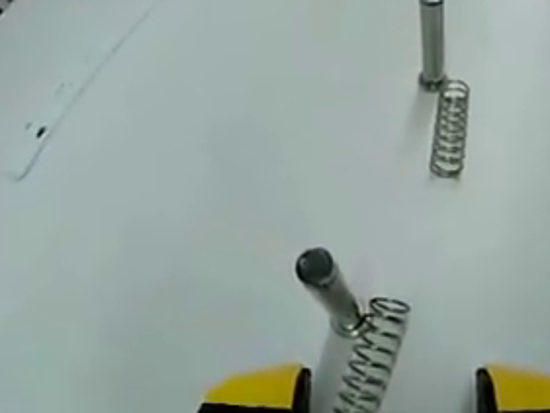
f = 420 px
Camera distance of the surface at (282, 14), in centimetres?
28.7

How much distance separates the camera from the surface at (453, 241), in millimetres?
160

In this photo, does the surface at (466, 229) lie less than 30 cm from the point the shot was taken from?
Yes.

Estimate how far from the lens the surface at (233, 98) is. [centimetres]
25.1

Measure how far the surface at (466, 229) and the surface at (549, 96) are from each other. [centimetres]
9.5

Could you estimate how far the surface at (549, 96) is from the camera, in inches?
7.0

